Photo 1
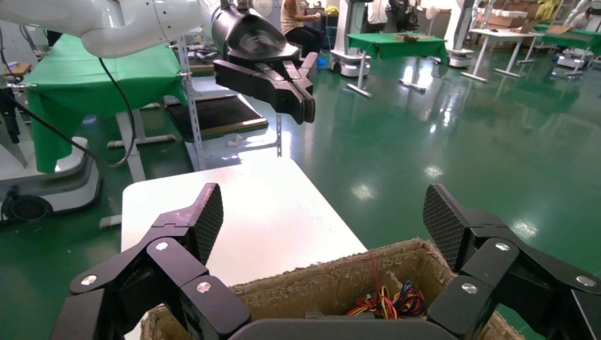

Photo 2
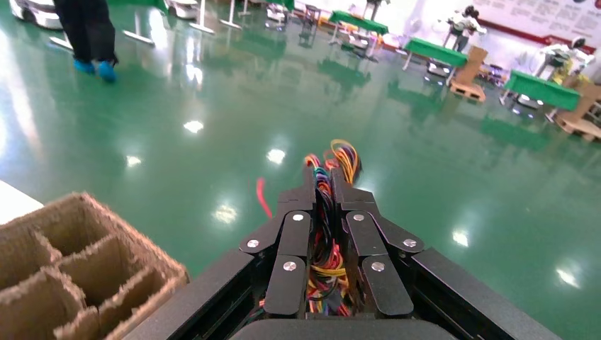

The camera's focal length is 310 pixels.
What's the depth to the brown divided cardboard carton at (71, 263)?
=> Depth: 0.47 metres.
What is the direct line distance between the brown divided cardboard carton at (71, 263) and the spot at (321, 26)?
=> Looks like 7.65 metres.
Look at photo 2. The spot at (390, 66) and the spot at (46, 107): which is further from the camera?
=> My answer is the spot at (390, 66).
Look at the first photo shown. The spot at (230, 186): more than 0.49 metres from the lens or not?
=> yes
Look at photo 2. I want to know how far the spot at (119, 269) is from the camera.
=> The depth is 0.54 metres.
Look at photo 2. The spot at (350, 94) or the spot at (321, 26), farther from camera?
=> That's the spot at (321, 26).
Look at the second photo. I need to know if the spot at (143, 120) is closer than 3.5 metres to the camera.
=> yes
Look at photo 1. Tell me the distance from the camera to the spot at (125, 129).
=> Estimated at 1.47 metres.
